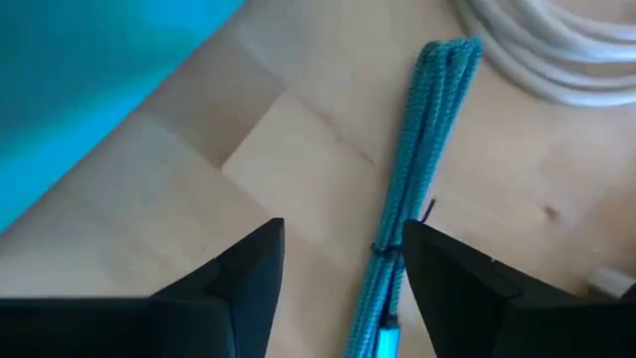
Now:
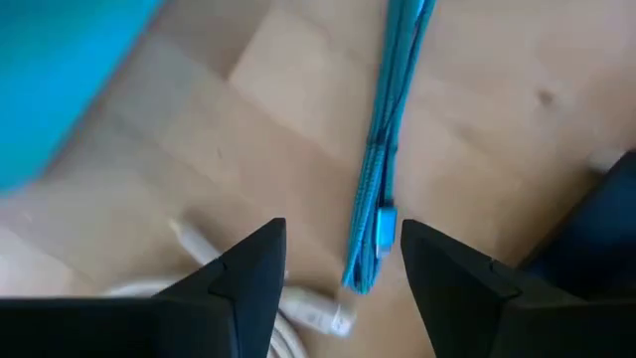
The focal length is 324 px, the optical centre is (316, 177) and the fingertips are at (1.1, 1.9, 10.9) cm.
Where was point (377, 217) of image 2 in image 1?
[379, 337]
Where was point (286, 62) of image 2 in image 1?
[289, 154]
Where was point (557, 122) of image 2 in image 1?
[561, 237]
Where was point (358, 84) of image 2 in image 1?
[366, 187]
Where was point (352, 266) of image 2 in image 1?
out of view
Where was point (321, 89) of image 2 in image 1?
[325, 189]
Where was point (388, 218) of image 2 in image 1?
[390, 338]
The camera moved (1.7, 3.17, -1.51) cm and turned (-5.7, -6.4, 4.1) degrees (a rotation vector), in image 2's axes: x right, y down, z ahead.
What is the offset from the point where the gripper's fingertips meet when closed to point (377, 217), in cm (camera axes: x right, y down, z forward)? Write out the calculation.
In image 1: (379, 337)
Lens distortion: small
Without the rotation = (379, 337) rotated by (5.7, 6.4, -4.1) degrees = (424, 297)
Shift in y = 297 - 217 = 80 px
Pixels from centre = 297 - 177 = 120 px
Depth = (focal length · move down - pixels from centre · move ahead) / shift = (324 · 3.17 - 120 · (-1.51)) / 80 = (1027.08 - (-181.2)) / 80 = 1208.28 / 80 = 15.1 cm
Right of the camera = (x - centre x) · depth / focal length = (377 - 316) · 15.1 / 324 = 2.8 cm
Down from the camera = (y - centre y) · depth / focal length = (217 - 177) · 15.1 / 324 = 1.9 cm
Offset = (right, down, depth) - fingertips = (2.8, 1.9, 15.1) - (1.1, 1.9, 10.9) = (1.7, 0.0, 4.2) cm
Is that point where the fingertips would close? no
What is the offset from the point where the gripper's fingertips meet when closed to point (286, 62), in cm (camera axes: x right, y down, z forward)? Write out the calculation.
In image 1: (289, 154)
Lens distortion: small
Without the rotation = (289, 154) rotated by (5.7, 6.4, -4.1) degrees = (322, 122)
Shift in y = 122 - 62 = 60 px
Pixels from centre = 122 - 177 = -55 px
Depth = (focal length · move down - pixels from centre · move ahead) / shift = (324 · 3.17 - (-55) · (-1.51)) / 60 = (1027.08 - 83.05) / 60 = 944.03 / 60 = 15.7 cm
Right of the camera = (x - centre x) · depth / focal length = (286 - 316) · 15.7 / 324 = -1.5 cm
Down from the camera = (y - centre y) · depth / focal length = (62 - 177) · 15.7 / 324 = -5.6 cm
Offset = (right, down, depth) - fingertips = (-1.5, -5.6, 15.7) - (1.1, 1.9, 10.9) = (-2.6, -7.5, 4.8) cm
Is that point where the fingertips would close? no
